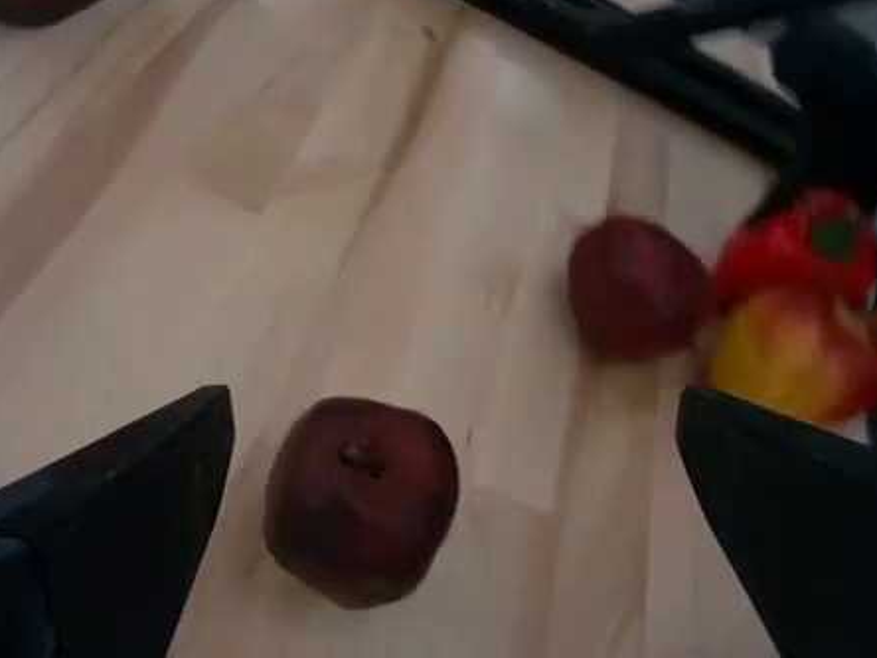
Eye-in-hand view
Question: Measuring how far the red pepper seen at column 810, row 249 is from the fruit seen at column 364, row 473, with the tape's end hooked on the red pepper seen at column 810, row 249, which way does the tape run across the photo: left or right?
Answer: left

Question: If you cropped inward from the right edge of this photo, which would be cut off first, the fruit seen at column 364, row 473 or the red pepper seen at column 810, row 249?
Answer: the red pepper

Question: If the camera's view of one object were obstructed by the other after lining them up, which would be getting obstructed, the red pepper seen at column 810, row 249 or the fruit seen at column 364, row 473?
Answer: the red pepper

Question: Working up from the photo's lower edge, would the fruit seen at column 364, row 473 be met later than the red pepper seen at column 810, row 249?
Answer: no

